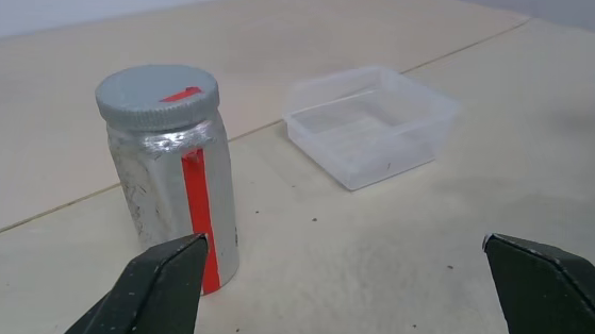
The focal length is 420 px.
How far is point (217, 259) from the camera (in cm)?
21.3
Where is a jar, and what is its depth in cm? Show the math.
Location: (174, 169)
Edges: (123, 188), (230, 170)
Span in the image = √((230 − 123)² + (188 − 170)²) = 109 px
Real span ≈ 4.9 cm
Distance = focal length × real span / span in the image = 420 × 4.9 / 109 = 18.9 cm
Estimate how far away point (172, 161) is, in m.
0.175
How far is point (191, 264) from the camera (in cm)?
9.0
